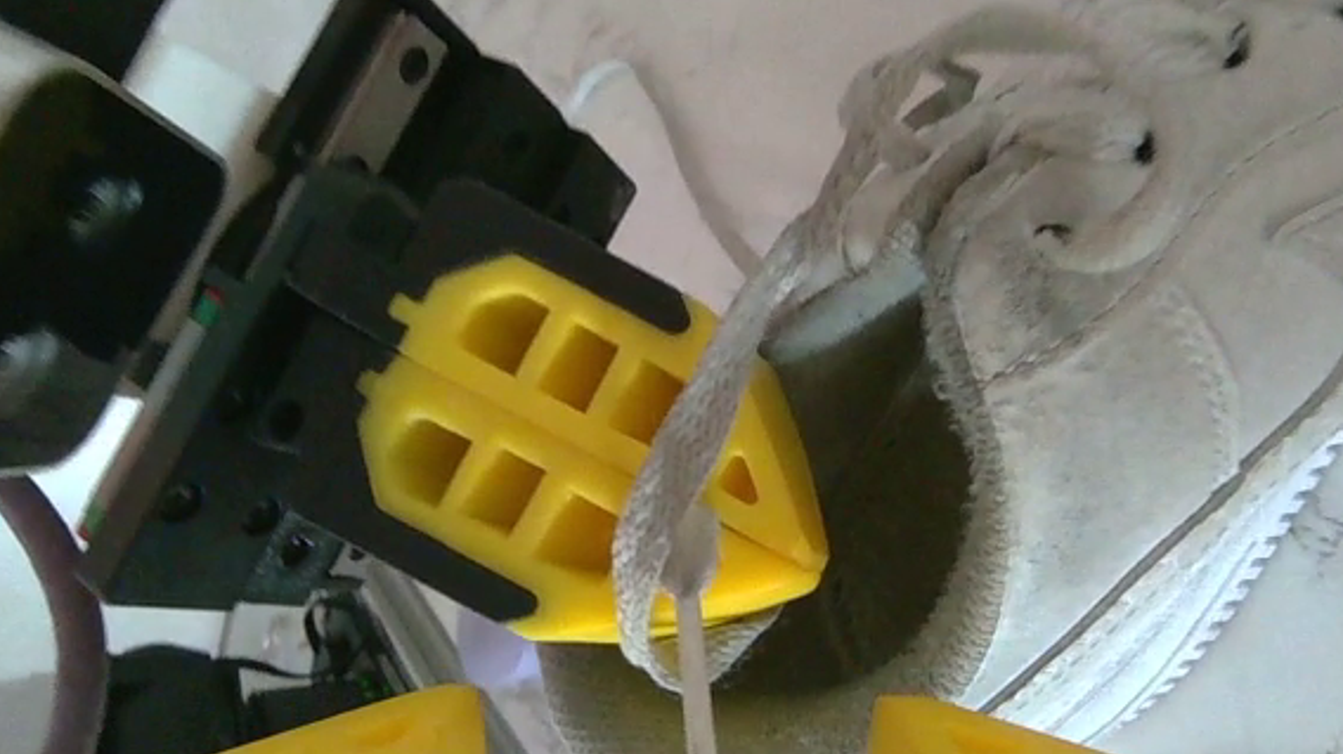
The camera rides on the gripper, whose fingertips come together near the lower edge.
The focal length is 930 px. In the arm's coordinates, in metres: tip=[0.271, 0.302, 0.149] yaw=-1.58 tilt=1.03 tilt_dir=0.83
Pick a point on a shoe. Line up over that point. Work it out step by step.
Shoe: at (1095, 289)
Where the gripper would land: (1028, 682)
Gap right in the picture ~ 0.027 m
Gap up in the picture ~ 0.047 m
Picture right, in the arm's axes = (cos(yaw), sin(yaw)) = (cos(-1.58), sin(-1.58)) = (-0.009, -1.000)
Picture up, in the arm's axes = (-sin(yaw), cos(yaw)) = (1.000, -0.009)
Move = gap right * picture right + gap up * picture up = 0.027 * (-0.009, -1.000) + 0.047 * (1.000, -0.009) = (0.047, -0.027) m
New position = tip + move = (0.271, 0.302) + (0.047, -0.027) = (0.318, 0.275) m
Distance to move = sqrt(0.047**2 + (-0.027)**2) = 0.054 m
Lined up already (within 0.02 m)? 0.054 >= 0.02, so no
